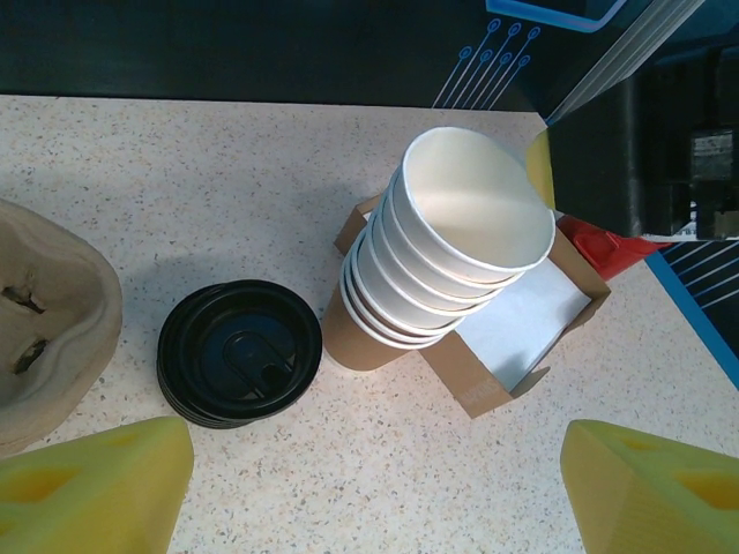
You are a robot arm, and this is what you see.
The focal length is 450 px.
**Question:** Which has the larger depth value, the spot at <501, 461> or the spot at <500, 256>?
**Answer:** the spot at <501, 461>

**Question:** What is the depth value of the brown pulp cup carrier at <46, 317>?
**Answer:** approximately 25.0 centimeters

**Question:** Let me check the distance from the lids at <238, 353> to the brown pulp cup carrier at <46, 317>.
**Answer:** approximately 10.7 centimeters

